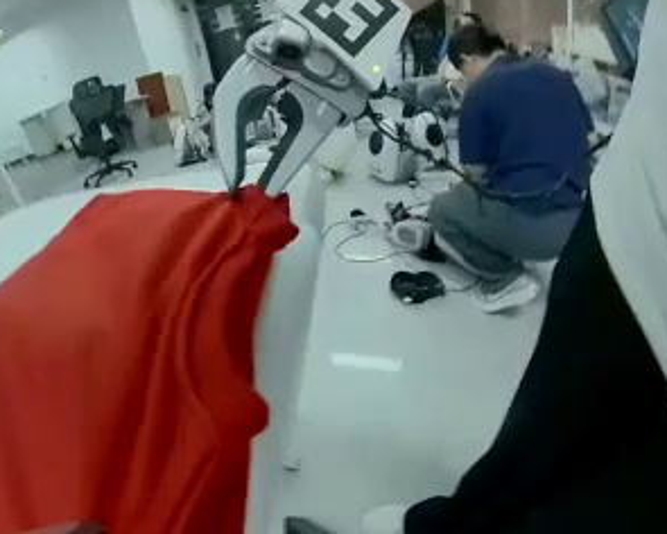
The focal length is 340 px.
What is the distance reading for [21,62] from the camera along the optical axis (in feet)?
12.188

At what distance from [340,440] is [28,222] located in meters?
0.957

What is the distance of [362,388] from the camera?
112.0 cm

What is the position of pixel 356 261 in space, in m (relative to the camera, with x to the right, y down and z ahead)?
(0.108, -0.028, 1.724)

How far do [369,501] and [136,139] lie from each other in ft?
17.229

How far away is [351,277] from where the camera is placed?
1.624m

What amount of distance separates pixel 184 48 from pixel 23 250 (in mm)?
6681

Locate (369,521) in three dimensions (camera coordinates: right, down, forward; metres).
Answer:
(0.137, 0.626, 0.747)

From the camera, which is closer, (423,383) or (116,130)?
(423,383)

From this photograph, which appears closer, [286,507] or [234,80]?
[234,80]

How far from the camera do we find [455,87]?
3.304m

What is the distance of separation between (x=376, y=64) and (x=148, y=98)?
5.364m

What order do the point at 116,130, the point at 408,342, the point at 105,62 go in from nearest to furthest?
the point at 408,342 < the point at 116,130 < the point at 105,62

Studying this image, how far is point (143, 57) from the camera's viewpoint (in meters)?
4.163

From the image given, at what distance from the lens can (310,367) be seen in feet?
3.874

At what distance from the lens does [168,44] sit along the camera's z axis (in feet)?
15.853

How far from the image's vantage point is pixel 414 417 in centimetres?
103.6

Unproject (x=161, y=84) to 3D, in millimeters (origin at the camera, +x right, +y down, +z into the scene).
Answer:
(-2190, -2724, 4349)

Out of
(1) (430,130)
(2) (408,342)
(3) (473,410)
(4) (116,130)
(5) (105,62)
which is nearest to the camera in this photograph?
(3) (473,410)

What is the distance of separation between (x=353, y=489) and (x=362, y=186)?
2051mm

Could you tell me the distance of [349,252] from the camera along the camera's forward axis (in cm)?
179.4

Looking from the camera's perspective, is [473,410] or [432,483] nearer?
[432,483]

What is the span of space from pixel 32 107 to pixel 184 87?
2.536m
